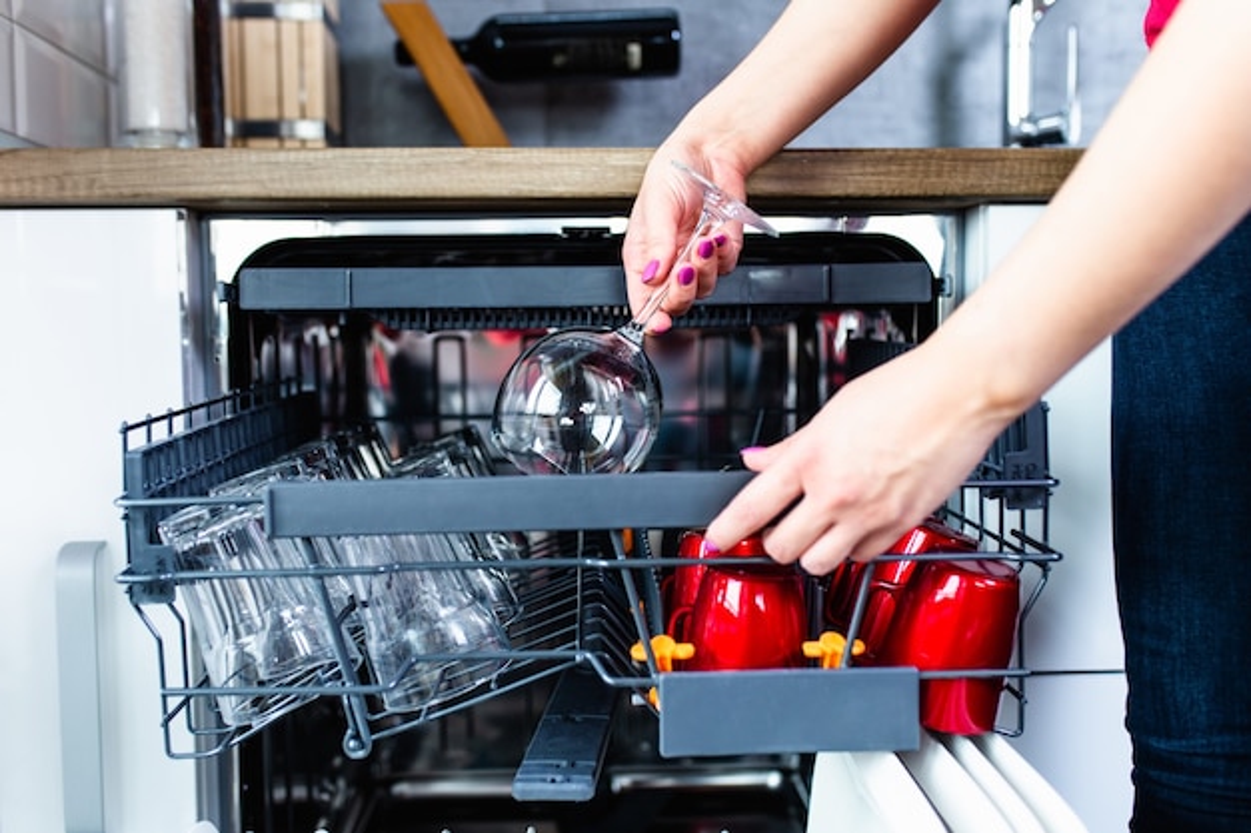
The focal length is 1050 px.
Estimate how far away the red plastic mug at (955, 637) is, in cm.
66.1
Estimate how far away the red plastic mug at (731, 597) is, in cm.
66.5
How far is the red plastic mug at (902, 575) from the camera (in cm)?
71.8
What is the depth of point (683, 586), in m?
0.75
